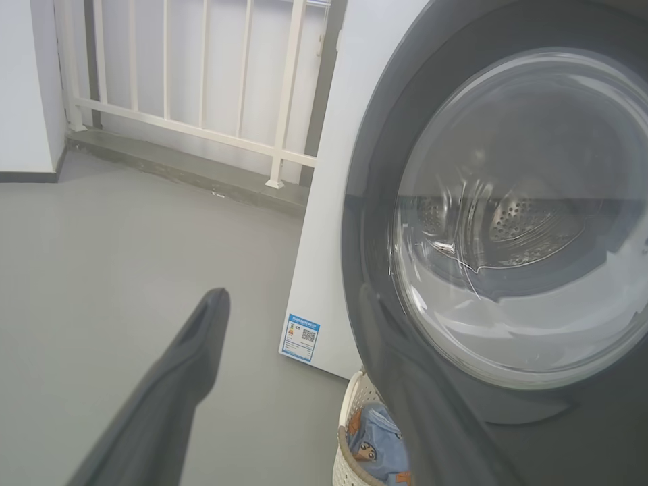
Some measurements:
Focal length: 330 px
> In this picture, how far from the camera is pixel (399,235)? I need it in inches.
20.5 inches
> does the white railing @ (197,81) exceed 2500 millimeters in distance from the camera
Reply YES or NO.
NO
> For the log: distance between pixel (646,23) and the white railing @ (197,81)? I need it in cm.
133.4 centimeters
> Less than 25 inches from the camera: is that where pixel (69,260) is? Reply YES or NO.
NO
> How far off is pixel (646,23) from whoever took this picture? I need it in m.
0.336 meters
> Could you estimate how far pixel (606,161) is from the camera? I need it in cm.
43.1 centimeters
